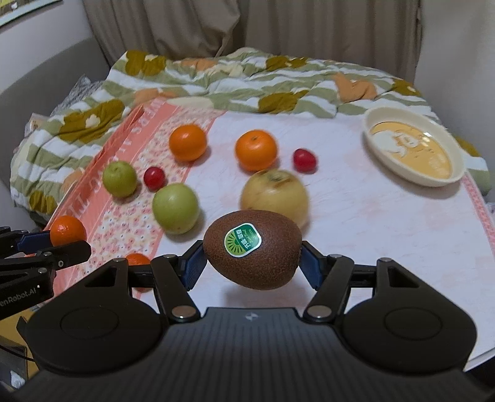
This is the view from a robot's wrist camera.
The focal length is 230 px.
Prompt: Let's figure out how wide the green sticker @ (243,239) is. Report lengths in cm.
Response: 1.8

